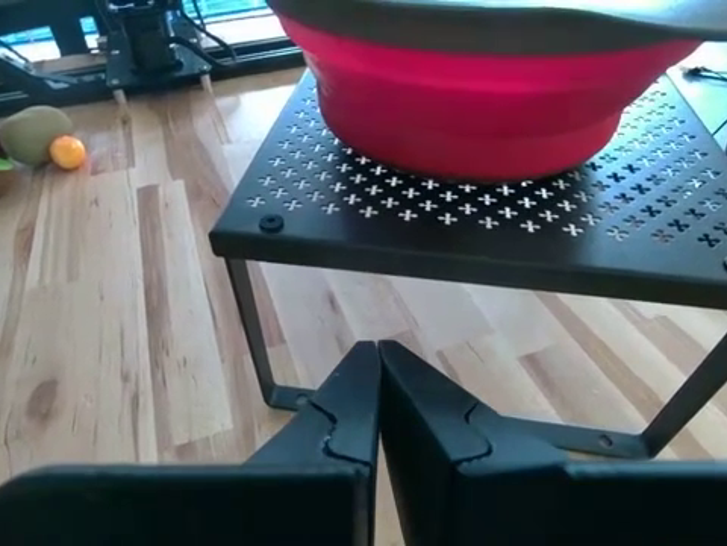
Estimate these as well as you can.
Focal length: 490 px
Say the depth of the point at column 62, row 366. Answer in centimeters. Somewhere near 30.7 cm.
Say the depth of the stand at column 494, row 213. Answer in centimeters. Somewhere near 20.1 cm.
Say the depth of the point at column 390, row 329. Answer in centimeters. Somewhere near 33.1 cm.
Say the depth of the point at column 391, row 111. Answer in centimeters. Somewhere near 18.0 cm.
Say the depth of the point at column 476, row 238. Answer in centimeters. Somewhere near 18.9 cm.
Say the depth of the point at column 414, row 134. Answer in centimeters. Somewhere near 18.7 cm.
